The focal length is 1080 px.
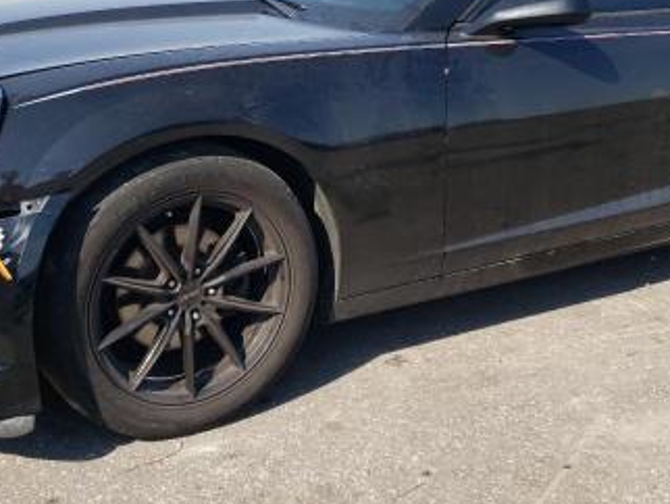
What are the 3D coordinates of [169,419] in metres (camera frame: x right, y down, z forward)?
(-0.45, 0.45, 2.96)

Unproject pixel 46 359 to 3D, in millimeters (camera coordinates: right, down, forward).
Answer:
(-731, 270, 2753)

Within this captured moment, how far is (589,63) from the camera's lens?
3.53 metres

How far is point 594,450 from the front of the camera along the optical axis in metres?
3.03

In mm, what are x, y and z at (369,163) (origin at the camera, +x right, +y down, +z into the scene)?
(98, -255, 3087)

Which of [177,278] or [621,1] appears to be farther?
[621,1]

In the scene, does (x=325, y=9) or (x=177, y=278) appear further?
(x=325, y=9)

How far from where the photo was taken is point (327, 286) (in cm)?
321

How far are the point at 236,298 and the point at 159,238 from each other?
0.31 m

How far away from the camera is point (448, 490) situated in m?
2.81

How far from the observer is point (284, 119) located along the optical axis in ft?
9.61

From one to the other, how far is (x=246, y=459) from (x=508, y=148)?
125cm

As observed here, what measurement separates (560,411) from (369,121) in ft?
3.38

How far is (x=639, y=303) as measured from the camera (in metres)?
4.14

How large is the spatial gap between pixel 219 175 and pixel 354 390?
2.86 ft

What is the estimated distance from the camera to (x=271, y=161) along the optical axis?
302cm

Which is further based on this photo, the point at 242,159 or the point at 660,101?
the point at 660,101

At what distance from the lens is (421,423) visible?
3.14 metres

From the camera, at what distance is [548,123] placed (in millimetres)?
3431

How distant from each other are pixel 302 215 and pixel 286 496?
2.50 feet

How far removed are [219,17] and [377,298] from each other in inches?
39.8
